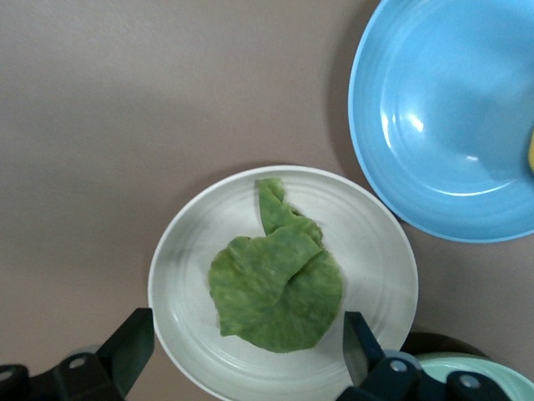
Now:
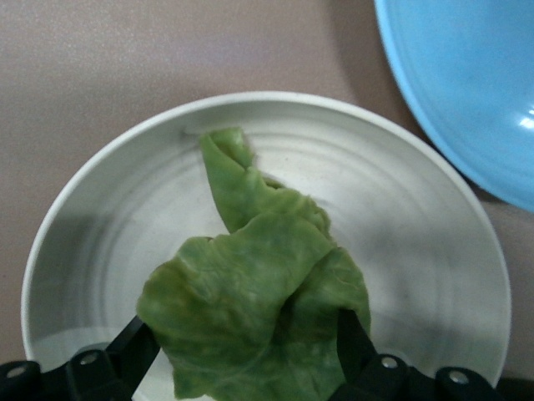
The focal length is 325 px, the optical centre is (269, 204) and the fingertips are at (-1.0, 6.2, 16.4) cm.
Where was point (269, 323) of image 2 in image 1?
[280, 288]
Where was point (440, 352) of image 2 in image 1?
[383, 313]
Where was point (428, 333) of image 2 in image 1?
[377, 301]
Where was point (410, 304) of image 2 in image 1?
[367, 284]
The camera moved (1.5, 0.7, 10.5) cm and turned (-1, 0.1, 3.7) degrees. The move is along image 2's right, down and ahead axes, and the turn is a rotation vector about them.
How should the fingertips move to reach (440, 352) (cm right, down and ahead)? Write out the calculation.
Match in image 1: (383, 313)
Lens distortion: small
Corrected for the turn = (383, 313) rotated by (1, -0.1, -3.7) degrees = (388, 299)
Disparity in y = 299 - 352 = -53 px
Pixels from centre = 299 - 204 = 95 px
Depth = (focal length * move down - pixels from centre * move ahead) / disparity = (325 * 0.7 - 95 * 10.5) / (-53) = (227.5 - 997.5) / (-53) = -770 / (-53) = 14.5 cm
Right of the camera ~ 7.8 cm
Down from the camera ~ 6.7 cm
Offset = (right, down, depth) - fingertips = (7.8, 6.7, 14.5) - (-1.0, 6.2, 16.4) = (8.8, 0.5, -1.9) cm
Between the fingers? no
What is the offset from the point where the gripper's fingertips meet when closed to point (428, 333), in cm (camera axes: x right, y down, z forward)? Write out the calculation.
Match in image 1: (377, 301)
Lens distortion: small
Corrected for the turn = (377, 301) rotated by (1, -0.1, -3.7) degrees = (382, 288)
Disparity in x = 382 - 428 = -46 px
Pixels from centre = 382 - 269 = 113 px
Depth = (focal length * move right - pixels from centre * move ahead) / disparity = (325 * 1.5 - 113 * 10.5) / (-46) = (487.5 - 1186.5) / (-46) = -699 / (-46) = 15.2 cm
Right of the camera ~ 7.6 cm
Down from the camera ~ 6.2 cm
Offset = (right, down, depth) - fingertips = (7.6, 6.2, 15.2) - (-1.0, 6.2, 16.4) = (8.6, 0.0, -1.2) cm
Between the fingers? no
